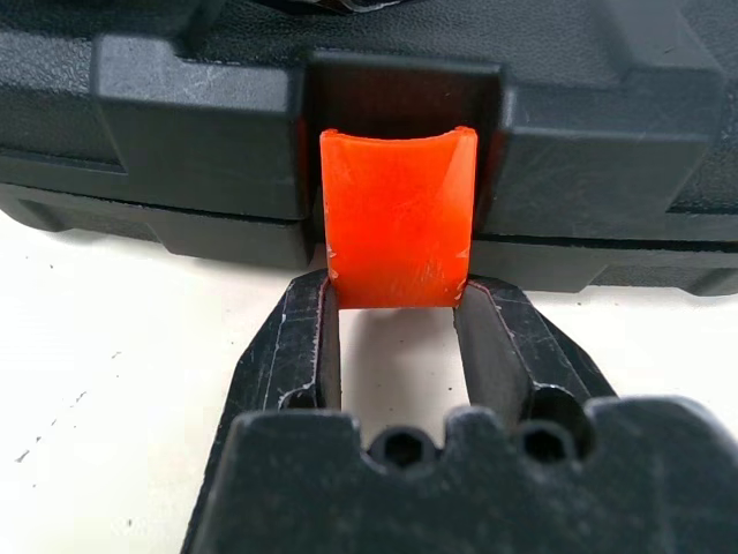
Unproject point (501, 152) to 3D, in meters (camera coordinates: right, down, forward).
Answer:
(0.023, -0.020, 0.075)

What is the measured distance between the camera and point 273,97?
7.1cm

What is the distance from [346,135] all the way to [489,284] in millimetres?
40

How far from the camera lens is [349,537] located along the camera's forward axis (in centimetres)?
4.6

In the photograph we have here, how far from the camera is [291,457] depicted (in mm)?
54

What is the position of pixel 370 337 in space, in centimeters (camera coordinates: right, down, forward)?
(0.2, 1.6, 11.4)

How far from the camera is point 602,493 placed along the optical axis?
49 millimetres

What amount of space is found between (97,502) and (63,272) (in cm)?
6.0

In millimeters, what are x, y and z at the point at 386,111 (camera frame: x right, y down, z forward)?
(4, -28, 79)

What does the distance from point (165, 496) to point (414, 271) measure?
0.230 feet

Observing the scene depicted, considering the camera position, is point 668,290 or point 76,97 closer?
point 76,97

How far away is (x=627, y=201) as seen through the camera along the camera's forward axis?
0.271 ft

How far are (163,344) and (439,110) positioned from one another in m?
0.08

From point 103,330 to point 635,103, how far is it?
122 mm

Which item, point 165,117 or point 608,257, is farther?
point 608,257

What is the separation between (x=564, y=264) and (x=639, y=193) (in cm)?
2.4

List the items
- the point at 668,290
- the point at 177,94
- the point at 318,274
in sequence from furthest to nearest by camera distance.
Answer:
the point at 668,290, the point at 318,274, the point at 177,94

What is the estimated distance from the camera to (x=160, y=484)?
9.5 centimetres

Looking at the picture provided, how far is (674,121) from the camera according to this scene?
0.07 m

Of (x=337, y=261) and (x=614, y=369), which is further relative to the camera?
(x=614, y=369)

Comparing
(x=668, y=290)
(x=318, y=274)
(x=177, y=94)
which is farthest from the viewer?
(x=668, y=290)

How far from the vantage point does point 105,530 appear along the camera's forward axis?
0.296 ft

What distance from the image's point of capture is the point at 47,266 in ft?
0.39
